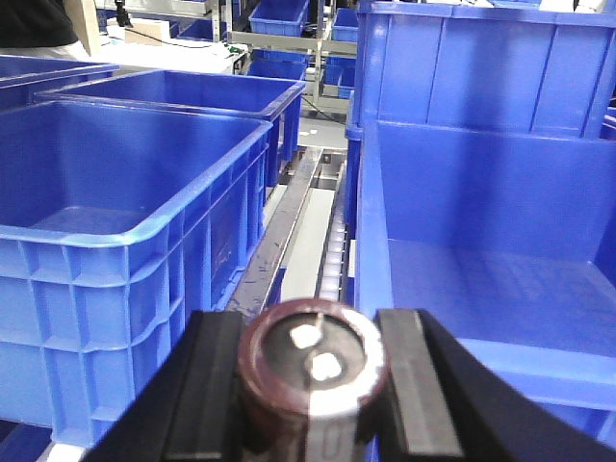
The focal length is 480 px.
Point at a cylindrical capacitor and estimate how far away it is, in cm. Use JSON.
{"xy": [313, 363], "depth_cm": 8.2}
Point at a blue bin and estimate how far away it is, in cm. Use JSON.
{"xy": [131, 206], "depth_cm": 71.9}
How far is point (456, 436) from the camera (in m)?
0.073
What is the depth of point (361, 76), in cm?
65.2
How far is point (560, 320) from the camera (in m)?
0.524
